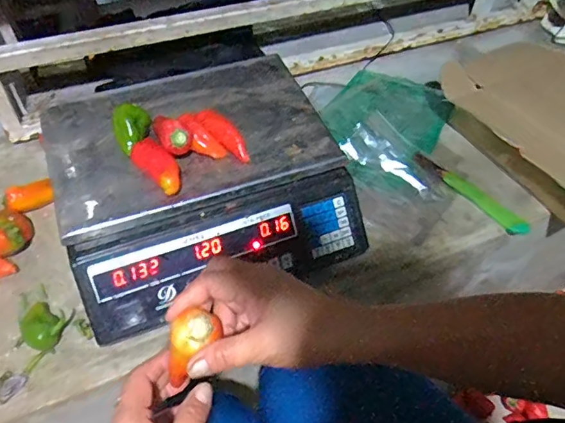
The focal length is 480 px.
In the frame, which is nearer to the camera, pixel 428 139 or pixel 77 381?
pixel 77 381

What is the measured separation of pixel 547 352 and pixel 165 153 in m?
0.408

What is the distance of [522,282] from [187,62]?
87.1 cm

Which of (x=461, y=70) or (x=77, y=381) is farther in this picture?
(x=461, y=70)

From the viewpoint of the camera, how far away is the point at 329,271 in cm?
60.5

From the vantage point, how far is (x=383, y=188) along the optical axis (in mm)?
706

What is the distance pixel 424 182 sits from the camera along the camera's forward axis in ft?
2.345

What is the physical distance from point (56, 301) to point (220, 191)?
0.242m

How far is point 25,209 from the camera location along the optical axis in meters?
0.637

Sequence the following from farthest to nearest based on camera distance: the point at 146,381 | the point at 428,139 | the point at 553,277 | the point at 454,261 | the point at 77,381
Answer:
1. the point at 553,277
2. the point at 428,139
3. the point at 454,261
4. the point at 77,381
5. the point at 146,381

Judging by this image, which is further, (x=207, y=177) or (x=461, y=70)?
(x=461, y=70)

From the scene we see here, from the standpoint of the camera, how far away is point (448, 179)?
0.730 metres

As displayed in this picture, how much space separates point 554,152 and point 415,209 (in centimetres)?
19.7

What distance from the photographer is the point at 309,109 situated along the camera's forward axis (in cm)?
64.2

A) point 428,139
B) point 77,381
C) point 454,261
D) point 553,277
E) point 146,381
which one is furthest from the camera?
point 553,277

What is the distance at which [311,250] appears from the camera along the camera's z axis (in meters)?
0.599

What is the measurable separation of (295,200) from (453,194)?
10.63 inches

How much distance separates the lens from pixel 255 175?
57.7cm

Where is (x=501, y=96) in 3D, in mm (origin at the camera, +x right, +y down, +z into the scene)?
(358, -189, 793)

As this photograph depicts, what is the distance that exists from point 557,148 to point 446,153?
0.164m

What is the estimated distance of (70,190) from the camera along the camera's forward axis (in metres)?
0.539

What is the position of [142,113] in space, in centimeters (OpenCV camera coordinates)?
(-16.7, -11.7, 57.6)

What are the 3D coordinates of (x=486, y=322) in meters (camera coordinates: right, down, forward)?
(0.161, 0.087, 0.381)
